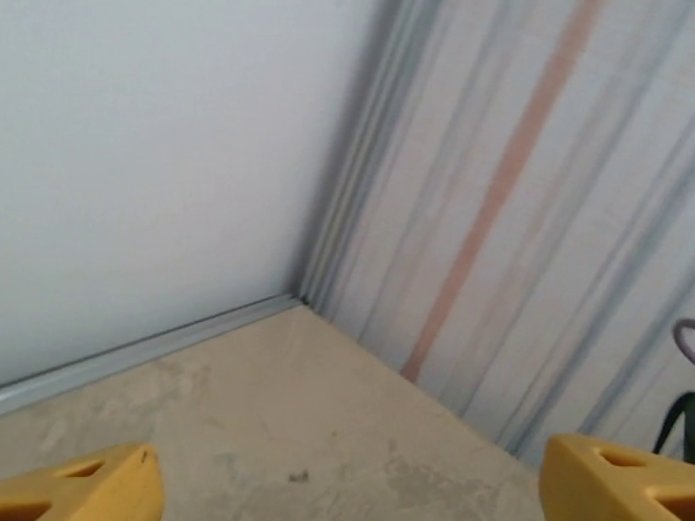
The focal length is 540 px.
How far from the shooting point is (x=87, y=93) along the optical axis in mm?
587

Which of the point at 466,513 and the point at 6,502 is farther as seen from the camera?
the point at 466,513

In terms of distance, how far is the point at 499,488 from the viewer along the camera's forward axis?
766mm

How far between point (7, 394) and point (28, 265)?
0.508 feet

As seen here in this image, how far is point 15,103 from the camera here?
1.752 ft

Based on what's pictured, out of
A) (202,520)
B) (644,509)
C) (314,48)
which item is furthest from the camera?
(314,48)

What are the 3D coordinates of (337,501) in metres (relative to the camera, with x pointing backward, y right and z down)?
(-0.651, -0.012, 0.295)

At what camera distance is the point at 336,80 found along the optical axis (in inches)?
36.20

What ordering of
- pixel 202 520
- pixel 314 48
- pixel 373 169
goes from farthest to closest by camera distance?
1. pixel 373 169
2. pixel 314 48
3. pixel 202 520

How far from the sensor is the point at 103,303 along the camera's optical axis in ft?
2.47

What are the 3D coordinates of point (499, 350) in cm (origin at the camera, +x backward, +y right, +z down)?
(-90.2, 25.6, 15.1)

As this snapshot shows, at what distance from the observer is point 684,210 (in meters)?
0.72

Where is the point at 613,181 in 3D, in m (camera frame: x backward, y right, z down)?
(-0.765, 0.380, -0.113)

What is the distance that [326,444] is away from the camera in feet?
2.39

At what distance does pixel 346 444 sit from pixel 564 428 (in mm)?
373

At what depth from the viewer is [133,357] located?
0.75m

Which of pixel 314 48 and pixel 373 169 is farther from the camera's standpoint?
pixel 373 169

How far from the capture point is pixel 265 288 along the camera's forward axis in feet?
3.50

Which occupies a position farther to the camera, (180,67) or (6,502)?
(180,67)

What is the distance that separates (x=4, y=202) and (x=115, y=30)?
22.3 cm

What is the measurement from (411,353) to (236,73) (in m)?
0.57

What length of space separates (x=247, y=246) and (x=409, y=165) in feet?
1.05

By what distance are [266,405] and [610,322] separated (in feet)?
1.71
